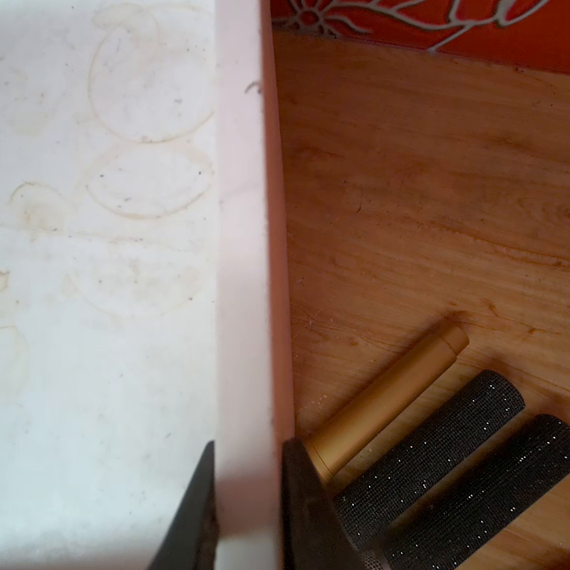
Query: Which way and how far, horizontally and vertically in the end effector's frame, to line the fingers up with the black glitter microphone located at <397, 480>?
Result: Right 5.1 inches, then down 8.0 inches.
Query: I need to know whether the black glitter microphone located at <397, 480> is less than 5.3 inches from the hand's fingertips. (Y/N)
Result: N.
